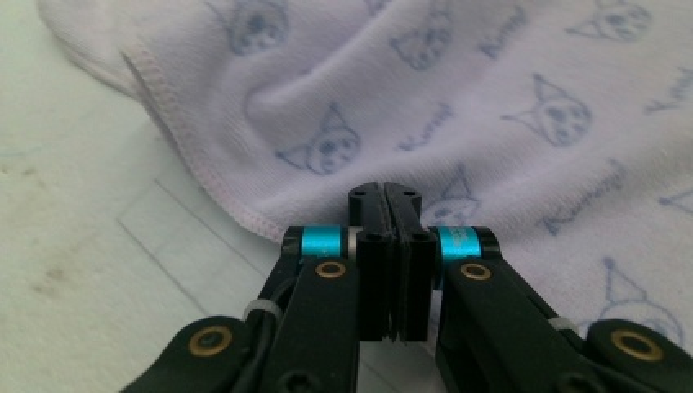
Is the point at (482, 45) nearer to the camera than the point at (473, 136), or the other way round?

the point at (473, 136)

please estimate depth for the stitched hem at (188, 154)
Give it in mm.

~107 millimetres

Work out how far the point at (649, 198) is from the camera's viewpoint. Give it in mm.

~95 millimetres

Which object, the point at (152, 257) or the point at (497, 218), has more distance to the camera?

the point at (152, 257)

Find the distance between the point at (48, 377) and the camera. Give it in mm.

~109 millimetres

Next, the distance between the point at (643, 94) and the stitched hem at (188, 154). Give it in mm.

~144 millimetres

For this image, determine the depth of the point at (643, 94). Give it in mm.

~112 millimetres

